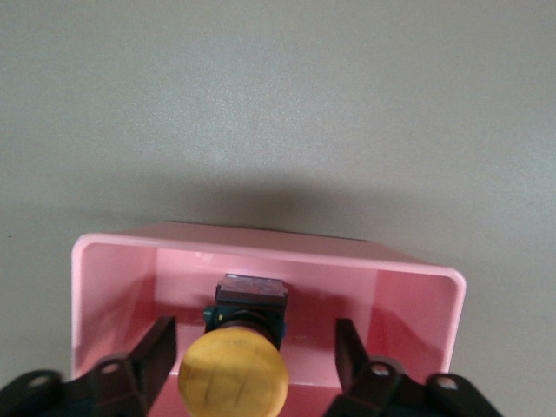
Q: distance from camera to the yellow button located at 233,376? Round it.
A: 4 in
Q: distance from camera to the point at 48,61? Round it.
A: 7 in
Q: distance from camera to the point at 207,215? Round it.
A: 7 in
Q: distance from camera to the point at 539,114? Round it.
A: 7 in
Q: distance from camera to the point at 535,118? Round it.
A: 7 in
Q: distance from camera to the point at 69,402? Round it.
A: 4 in
Q: Compute the depth of the point at 537,122 in camera coordinates. Round it.
A: 7 in
